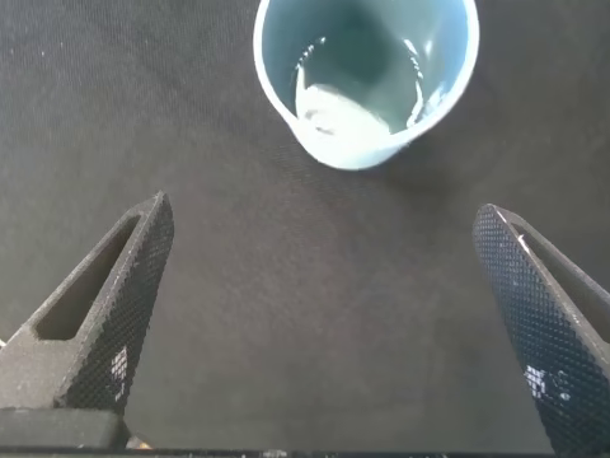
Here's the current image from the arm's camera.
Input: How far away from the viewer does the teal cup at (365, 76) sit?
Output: About 23.1 centimetres
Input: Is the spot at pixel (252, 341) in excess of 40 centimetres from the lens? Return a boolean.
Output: False
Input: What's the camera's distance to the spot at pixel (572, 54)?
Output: About 22.7 centimetres
